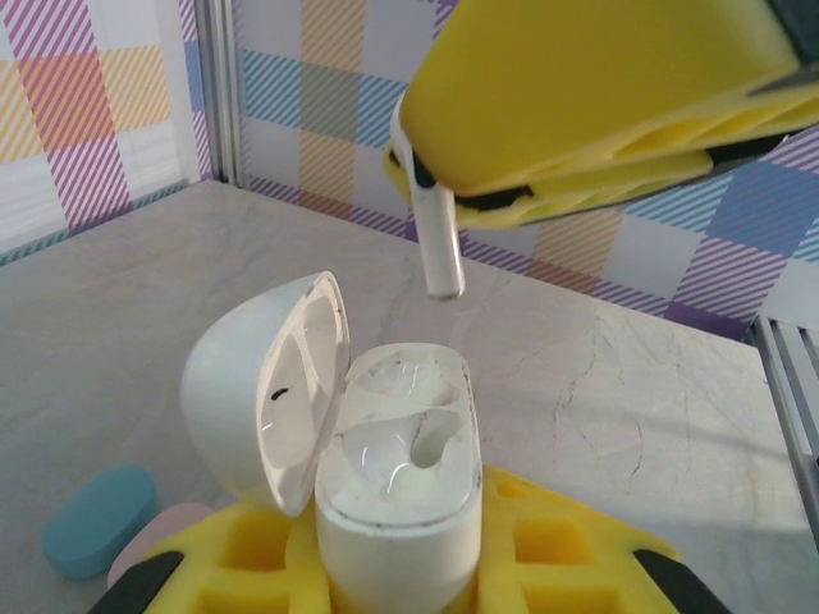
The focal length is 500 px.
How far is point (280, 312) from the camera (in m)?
0.066
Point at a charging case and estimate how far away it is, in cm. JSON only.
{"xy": [390, 512], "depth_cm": 5.3}
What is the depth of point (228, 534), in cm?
6.4
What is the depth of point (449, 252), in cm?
6.8
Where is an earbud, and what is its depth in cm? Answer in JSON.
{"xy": [439, 243], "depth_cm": 6.8}
